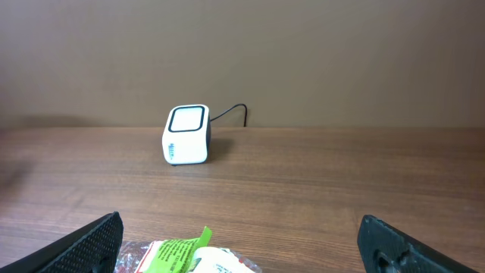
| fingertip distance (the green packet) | 205mm |
